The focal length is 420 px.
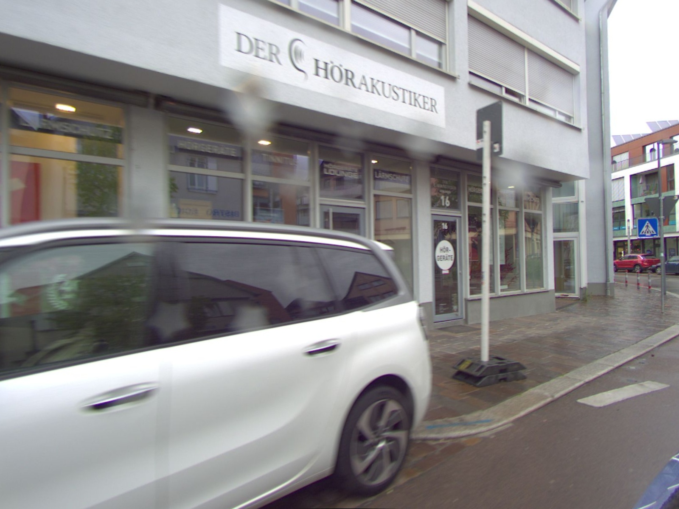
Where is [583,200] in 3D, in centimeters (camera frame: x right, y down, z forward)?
(855, -181, 1457)

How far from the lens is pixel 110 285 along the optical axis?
177cm

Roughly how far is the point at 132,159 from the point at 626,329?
9318 mm

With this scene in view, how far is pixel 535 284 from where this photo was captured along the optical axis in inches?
453

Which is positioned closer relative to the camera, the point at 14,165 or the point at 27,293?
the point at 27,293

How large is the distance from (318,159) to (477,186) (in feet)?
14.3

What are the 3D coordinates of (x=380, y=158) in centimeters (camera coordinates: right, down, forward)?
(83, -185, 838)

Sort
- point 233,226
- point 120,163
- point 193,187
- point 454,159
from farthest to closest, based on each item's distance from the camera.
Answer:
point 193,187 → point 454,159 → point 120,163 → point 233,226

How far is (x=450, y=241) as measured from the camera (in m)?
8.87

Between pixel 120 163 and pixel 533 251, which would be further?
pixel 533 251

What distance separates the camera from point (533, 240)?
11596 millimetres

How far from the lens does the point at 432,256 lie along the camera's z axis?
8.46m

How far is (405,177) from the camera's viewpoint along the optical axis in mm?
8057

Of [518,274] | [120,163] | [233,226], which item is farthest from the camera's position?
[518,274]

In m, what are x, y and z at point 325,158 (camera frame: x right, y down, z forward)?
(-0.26, -1.82, 8.24)

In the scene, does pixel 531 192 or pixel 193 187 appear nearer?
pixel 193 187

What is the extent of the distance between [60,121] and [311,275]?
3913mm

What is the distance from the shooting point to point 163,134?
5.38m

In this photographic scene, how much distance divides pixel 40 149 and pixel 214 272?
472cm

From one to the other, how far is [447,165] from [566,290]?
899 centimetres

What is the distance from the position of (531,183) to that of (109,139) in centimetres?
983

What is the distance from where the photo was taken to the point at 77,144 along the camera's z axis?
5675 mm

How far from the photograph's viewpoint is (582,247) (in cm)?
1461
